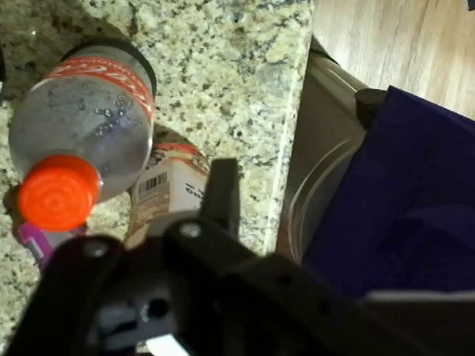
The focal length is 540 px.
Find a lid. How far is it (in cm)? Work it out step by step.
Pixel: (59, 189)
Endpoints: (39, 228), (77, 157)
Apparent size = sqrt((77 - 39)^2 + (228 - 157)^2) = 81 px
Actual size: about 3.3 cm
Distance from the camera = focal length * actual size / apparent size = 540 * 3.3 / 81 = 22.0 cm
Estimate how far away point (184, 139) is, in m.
0.463
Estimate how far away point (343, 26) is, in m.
1.395
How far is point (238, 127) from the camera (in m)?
0.468
